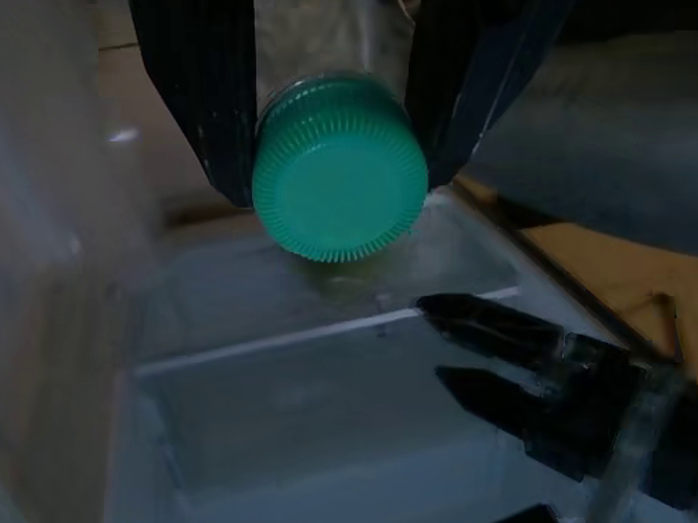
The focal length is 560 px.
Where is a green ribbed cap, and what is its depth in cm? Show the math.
Position in the image: (339, 186)
Edges: (339, 75), (339, 262)
Size in the image = 262 - 75 = 187 px
Physical size ≈ 3.2 cm
Depth = focal length × physical size / size in the image = 560 × 3.2 / 187 = 9.6 cm
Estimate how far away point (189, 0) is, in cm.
6.7
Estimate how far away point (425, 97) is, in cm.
8.9
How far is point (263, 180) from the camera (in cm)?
8.8
